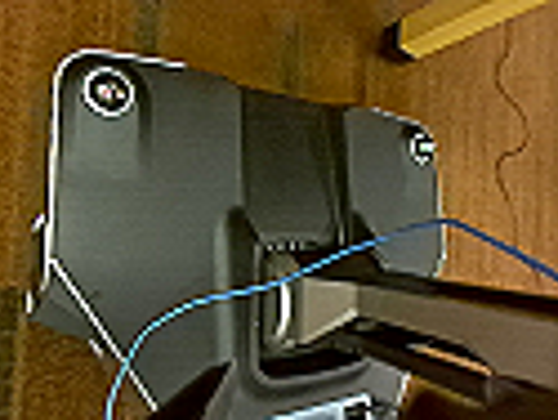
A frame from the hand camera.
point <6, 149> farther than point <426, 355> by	31.9 centimeters.
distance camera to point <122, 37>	75.7 centimeters.
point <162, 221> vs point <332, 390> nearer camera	Point <162, 221>.
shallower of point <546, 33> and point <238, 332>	Point <238, 332>.
